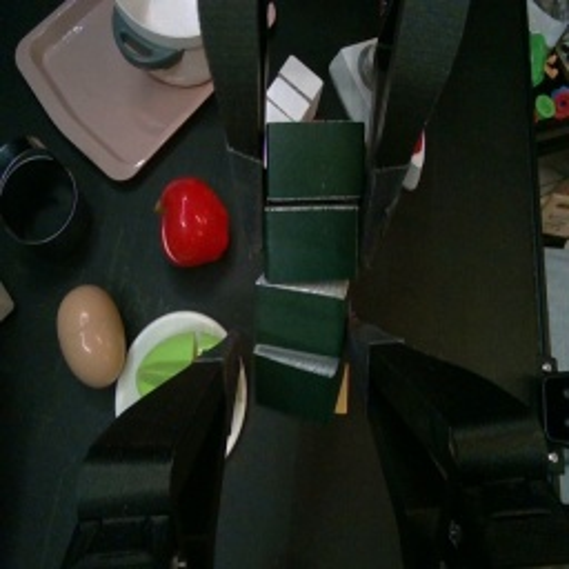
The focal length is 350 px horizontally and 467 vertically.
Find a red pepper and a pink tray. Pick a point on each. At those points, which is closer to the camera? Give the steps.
Red pepper: at (194, 218), depth ≈ 26.8 cm
Pink tray: at (90, 101), depth ≈ 32.3 cm
Depths: 26.8 < 32.3
Answer: red pepper
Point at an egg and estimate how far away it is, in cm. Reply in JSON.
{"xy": [90, 330], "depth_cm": 24.5}
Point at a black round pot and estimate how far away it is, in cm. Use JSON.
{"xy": [34, 190], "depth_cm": 29.0}
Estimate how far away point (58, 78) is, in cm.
32.4
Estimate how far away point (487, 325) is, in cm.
32.2
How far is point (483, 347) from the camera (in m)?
0.317
